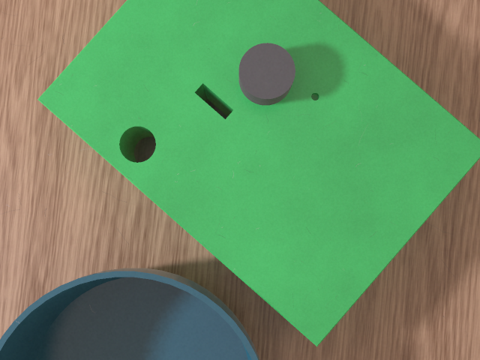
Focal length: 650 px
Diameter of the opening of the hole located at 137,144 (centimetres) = 2
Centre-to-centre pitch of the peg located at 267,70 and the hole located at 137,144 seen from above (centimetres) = 7
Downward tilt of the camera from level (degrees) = 87
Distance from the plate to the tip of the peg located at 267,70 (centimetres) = 2
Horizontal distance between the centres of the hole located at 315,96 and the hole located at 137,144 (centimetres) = 9
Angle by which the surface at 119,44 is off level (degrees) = 0
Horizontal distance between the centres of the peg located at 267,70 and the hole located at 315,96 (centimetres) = 3
